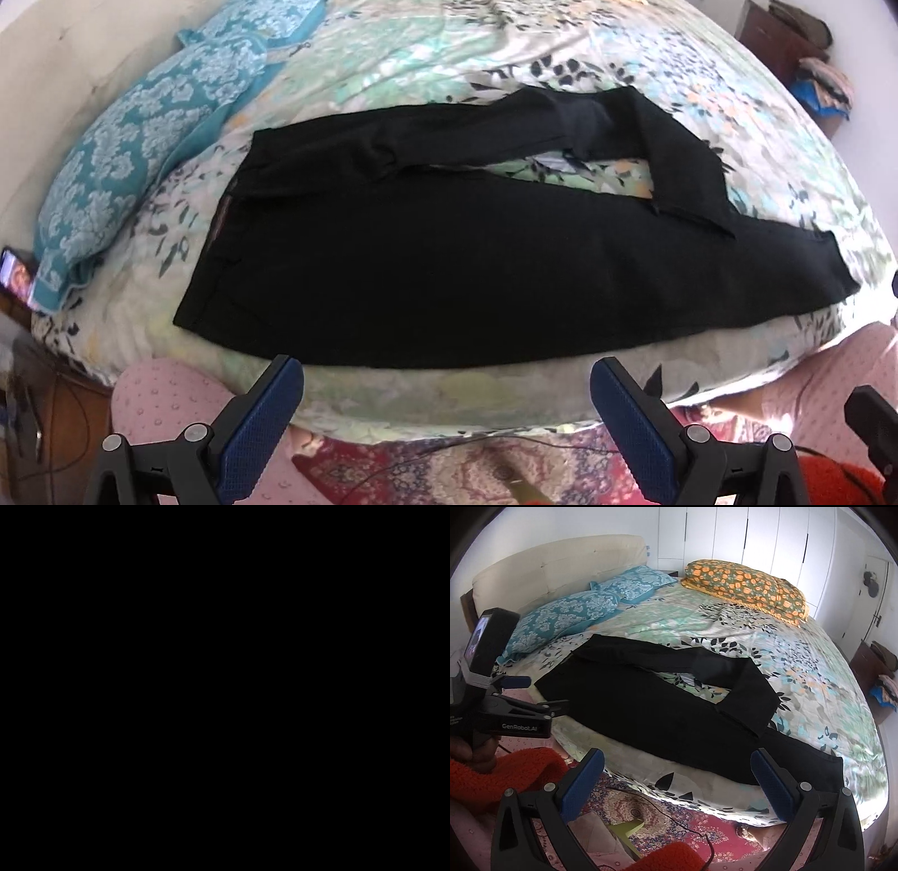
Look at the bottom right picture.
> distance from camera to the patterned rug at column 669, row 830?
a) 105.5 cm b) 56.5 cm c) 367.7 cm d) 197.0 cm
b
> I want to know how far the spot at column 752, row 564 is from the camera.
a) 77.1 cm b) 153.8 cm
b
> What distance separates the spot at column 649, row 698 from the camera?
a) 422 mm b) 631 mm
a
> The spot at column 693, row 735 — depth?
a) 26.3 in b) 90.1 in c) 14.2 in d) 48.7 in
c
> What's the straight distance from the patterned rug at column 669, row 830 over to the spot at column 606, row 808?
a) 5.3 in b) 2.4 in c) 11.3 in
c
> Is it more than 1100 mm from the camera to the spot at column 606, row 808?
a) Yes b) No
b
